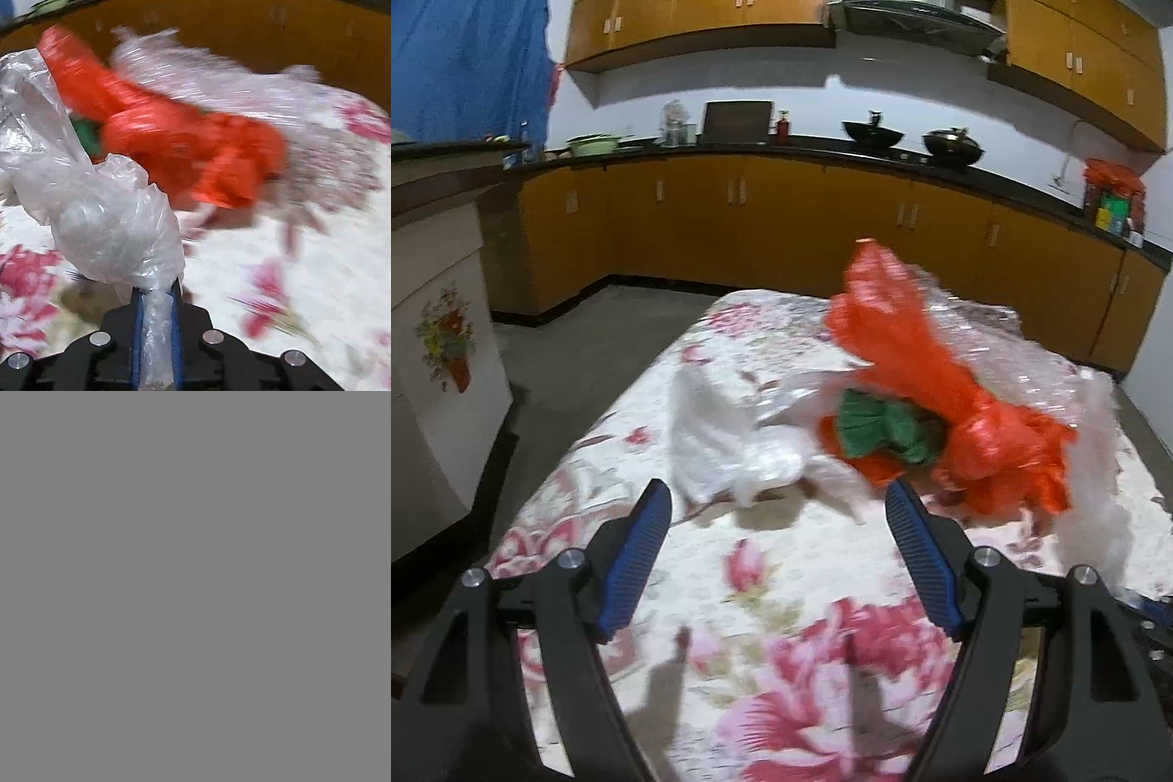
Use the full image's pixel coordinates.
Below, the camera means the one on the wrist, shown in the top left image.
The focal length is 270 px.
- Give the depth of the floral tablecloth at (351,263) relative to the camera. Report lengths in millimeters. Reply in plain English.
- Along the camera's viewing axis, the floral tablecloth at (351,263) is 153 mm out.
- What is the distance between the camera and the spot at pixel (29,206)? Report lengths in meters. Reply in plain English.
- The estimated depth of the spot at pixel (29,206) from the camera is 0.096 m.
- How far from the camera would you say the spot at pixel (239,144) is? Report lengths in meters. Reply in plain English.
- The distance from the camera to the spot at pixel (239,144) is 0.179 m.
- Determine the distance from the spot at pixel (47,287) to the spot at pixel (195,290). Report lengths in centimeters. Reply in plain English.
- Taking depth into account, the spot at pixel (47,287) and the spot at pixel (195,290) are 9.9 cm apart.
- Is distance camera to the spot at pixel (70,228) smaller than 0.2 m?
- Yes.
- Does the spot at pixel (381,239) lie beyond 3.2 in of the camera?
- Yes.
